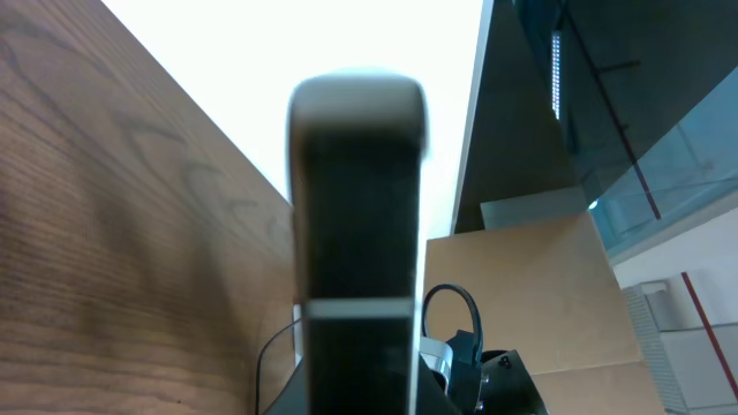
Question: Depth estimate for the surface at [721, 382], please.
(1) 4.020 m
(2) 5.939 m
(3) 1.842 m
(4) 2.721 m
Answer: 4

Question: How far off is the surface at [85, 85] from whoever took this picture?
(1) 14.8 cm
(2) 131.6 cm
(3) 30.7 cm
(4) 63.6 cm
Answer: 3

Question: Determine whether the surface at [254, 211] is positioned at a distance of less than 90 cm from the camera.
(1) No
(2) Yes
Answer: 2

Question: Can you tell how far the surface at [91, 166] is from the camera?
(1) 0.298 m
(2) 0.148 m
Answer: 1

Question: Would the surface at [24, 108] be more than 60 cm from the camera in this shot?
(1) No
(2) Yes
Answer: 1

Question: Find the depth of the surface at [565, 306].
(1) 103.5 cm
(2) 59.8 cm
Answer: 1

